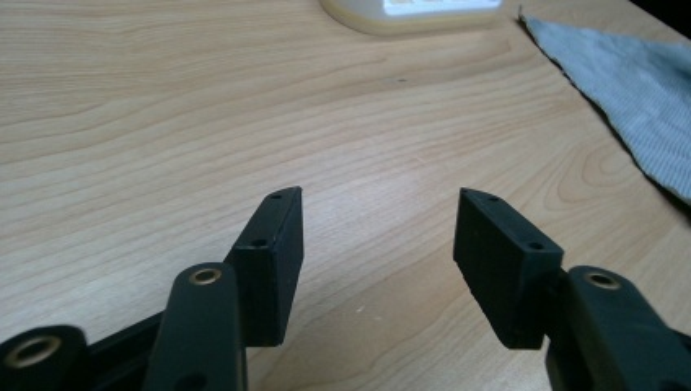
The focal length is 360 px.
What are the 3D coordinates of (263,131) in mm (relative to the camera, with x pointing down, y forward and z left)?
(-30, 165, 38)

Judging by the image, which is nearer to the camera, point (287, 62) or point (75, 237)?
point (75, 237)

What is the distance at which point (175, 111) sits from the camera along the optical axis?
6.19 inches

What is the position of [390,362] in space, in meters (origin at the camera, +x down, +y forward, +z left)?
(0.058, 0.122, -0.015)

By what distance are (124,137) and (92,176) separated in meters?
0.021

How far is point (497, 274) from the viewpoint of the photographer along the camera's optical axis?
7.9 cm

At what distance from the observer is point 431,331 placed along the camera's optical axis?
133 millimetres

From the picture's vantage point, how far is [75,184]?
12.6 centimetres

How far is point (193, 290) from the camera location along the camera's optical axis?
0.202ft

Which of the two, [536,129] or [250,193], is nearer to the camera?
[250,193]

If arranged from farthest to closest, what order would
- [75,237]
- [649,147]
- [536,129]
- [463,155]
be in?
[649,147] → [536,129] → [463,155] → [75,237]

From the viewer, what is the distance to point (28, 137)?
131 millimetres

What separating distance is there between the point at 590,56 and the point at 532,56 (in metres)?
0.080

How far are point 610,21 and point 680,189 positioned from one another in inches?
11.82

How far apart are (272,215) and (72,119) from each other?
0.115m

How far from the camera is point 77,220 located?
120mm

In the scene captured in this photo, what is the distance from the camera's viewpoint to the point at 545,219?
18.4 cm

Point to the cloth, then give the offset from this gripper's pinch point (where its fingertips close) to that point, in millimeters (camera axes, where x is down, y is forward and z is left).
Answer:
(628, 82), offset (-110, 202, -244)
